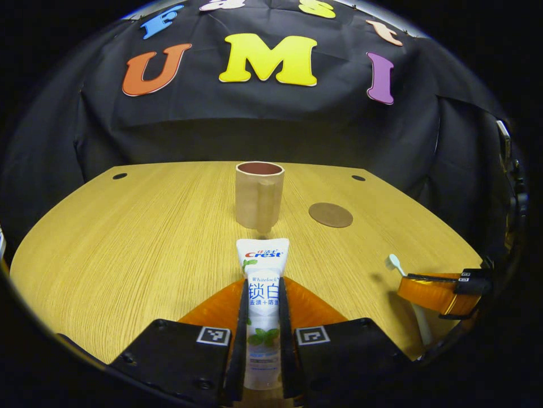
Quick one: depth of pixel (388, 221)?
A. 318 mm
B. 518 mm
A. 318 mm
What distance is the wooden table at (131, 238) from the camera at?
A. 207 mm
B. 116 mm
A. 207 mm
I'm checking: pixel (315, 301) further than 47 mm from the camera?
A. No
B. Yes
B. Yes
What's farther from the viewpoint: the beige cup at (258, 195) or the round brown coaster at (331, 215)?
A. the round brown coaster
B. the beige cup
A. the round brown coaster
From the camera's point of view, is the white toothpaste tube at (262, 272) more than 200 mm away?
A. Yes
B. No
B. No
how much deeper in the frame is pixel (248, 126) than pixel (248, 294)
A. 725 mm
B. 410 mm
B. 410 mm
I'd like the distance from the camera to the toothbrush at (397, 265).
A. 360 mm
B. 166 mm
B. 166 mm
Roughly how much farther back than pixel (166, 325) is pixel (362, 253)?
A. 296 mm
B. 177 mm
B. 177 mm
